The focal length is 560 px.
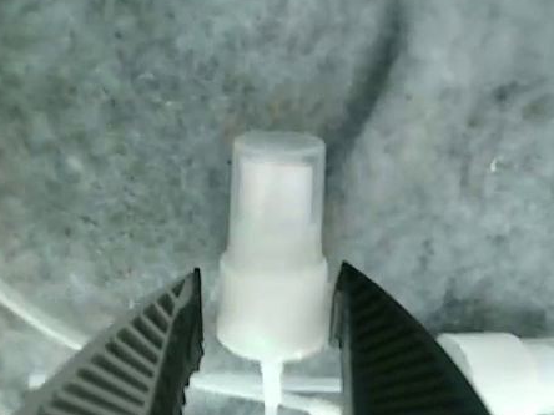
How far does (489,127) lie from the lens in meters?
0.12

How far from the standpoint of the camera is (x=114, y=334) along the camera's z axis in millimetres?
103

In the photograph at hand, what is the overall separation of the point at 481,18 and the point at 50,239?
0.321 ft

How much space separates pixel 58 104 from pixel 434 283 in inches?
3.70

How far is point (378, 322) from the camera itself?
0.351ft

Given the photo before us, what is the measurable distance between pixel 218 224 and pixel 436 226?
50 millimetres

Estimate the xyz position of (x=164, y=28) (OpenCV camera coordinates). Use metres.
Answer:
(-0.021, -0.033, 0.103)

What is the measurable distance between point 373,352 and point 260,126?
4.9 cm

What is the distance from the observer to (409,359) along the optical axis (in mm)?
97

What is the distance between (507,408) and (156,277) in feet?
0.28

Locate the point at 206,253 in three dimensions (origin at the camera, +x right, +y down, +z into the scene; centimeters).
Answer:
(-1.6, 1.0, 12.6)

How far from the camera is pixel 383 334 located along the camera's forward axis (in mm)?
104

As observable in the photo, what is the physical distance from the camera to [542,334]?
0.15 meters

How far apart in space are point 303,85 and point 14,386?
0.10 metres

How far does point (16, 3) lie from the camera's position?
99 mm

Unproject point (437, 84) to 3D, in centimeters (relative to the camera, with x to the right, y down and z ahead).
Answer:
(3.2, -2.4, 11.3)

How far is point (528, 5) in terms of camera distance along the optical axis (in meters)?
0.11

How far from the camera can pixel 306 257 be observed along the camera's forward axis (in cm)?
11.2
